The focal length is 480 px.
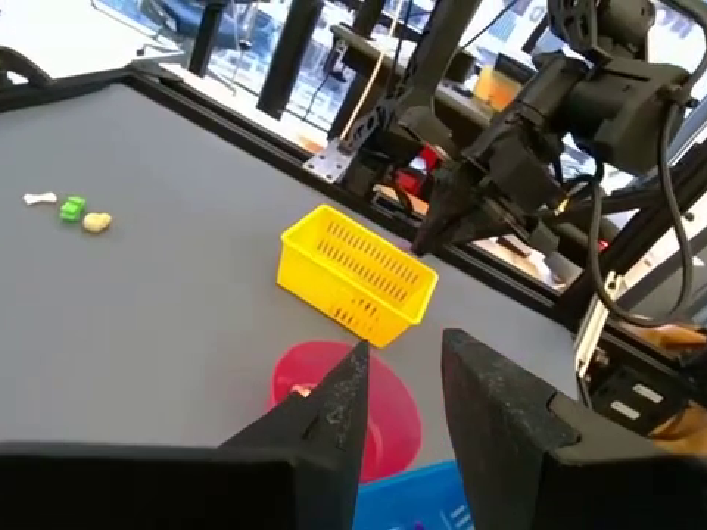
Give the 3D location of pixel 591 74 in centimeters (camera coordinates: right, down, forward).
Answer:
(18.9, -15.1, 37.8)

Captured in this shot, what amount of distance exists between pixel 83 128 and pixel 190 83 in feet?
0.836

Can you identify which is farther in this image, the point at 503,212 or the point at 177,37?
the point at 177,37

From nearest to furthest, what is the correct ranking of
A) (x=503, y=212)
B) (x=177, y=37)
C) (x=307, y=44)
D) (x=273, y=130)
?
(x=503, y=212)
(x=273, y=130)
(x=307, y=44)
(x=177, y=37)

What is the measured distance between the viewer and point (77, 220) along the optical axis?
42.2 centimetres

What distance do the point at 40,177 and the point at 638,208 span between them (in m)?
0.681

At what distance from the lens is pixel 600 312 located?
2.136 ft

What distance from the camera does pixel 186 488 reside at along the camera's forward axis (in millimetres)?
35

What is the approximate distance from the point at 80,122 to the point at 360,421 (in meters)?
0.598

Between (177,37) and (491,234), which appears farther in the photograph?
(177,37)

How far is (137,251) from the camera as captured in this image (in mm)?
430

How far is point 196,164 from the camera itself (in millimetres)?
592

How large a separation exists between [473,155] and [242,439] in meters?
0.381

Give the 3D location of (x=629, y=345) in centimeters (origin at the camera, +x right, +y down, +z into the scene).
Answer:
(42.4, 12.3, 72.7)

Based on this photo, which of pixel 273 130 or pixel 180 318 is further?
pixel 273 130

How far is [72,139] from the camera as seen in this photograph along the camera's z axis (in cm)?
51.8

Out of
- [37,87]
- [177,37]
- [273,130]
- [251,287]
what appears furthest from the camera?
[177,37]

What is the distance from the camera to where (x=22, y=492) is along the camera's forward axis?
0.116 ft

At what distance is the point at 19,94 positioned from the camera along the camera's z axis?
0.514 m

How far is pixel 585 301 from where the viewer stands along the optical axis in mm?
686

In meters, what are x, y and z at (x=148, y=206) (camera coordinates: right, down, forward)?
(-0.210, -0.059, 0.485)

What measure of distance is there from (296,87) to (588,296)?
7.317 ft

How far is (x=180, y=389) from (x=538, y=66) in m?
0.412
